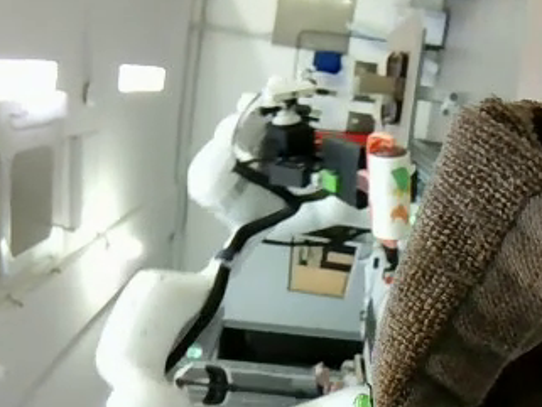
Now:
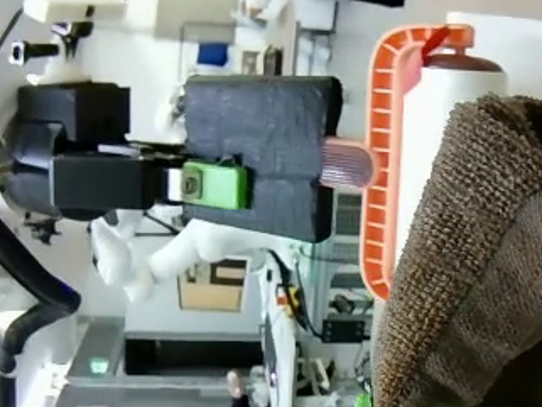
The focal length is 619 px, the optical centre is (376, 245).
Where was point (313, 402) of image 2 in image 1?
hidden
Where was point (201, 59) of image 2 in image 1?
[316, 65]
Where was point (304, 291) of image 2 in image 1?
hidden
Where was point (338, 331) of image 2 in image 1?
hidden
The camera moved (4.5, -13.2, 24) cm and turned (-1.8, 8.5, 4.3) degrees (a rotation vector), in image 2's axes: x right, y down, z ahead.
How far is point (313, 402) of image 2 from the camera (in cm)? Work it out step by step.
Same point in image 1: hidden, so can't triangulate
Depth ≈ 227.7 cm
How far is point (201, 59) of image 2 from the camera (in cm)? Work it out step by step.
Same point in image 1: (316, 65)
Lens distortion: too large to triangulate
Depth ≈ 515.0 cm
